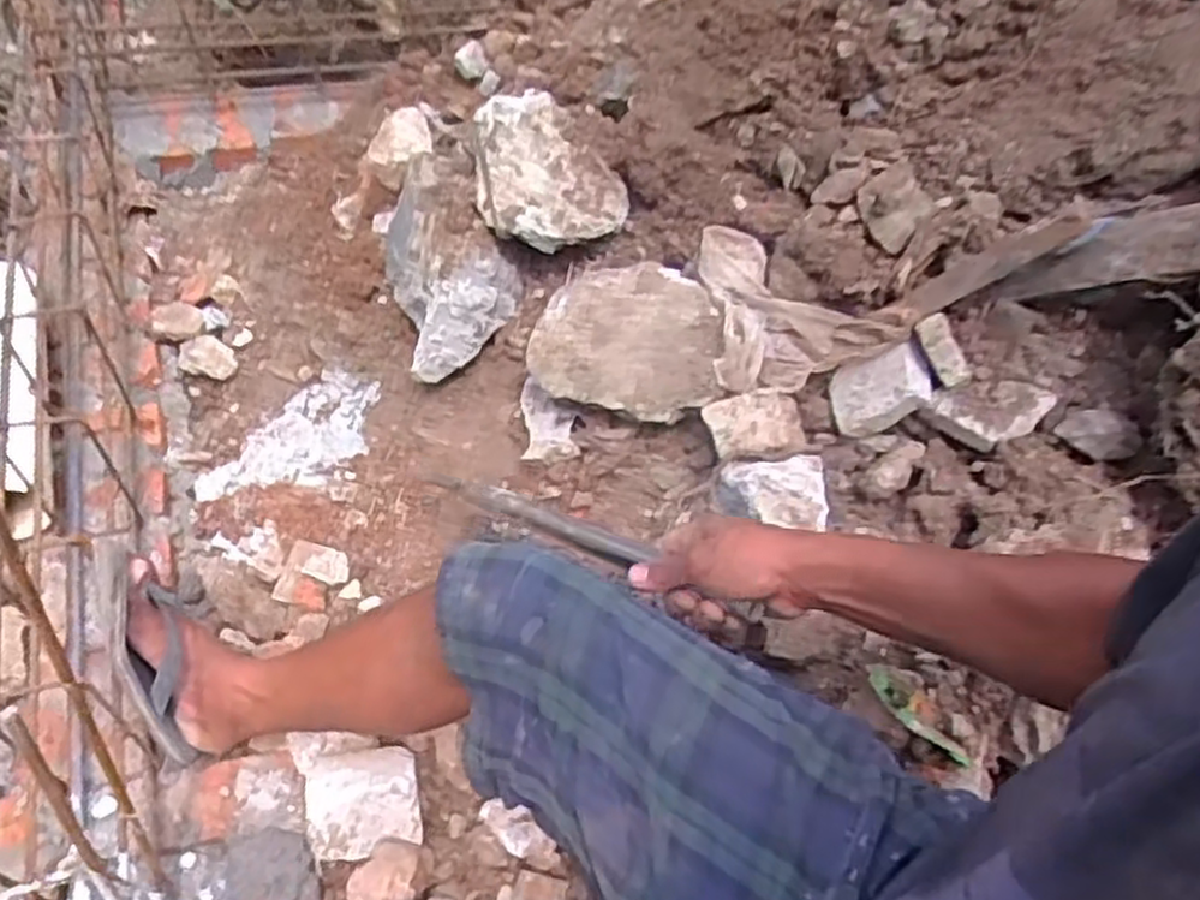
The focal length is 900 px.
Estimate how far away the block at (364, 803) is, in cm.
83.4
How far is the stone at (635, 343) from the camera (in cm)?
92.3
